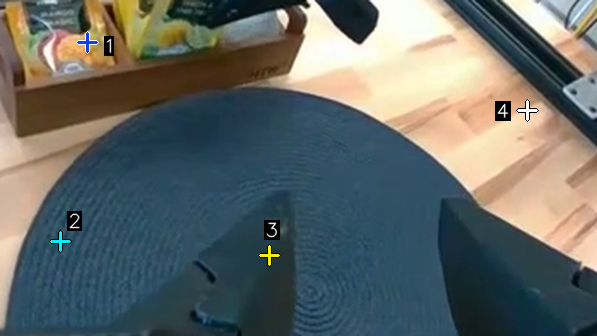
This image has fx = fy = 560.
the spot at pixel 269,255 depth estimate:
7.9 cm
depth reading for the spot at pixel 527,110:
61.7 cm
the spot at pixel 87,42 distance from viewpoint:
41.3 cm
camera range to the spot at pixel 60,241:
36.3 cm
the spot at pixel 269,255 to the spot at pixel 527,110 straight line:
60.6 cm
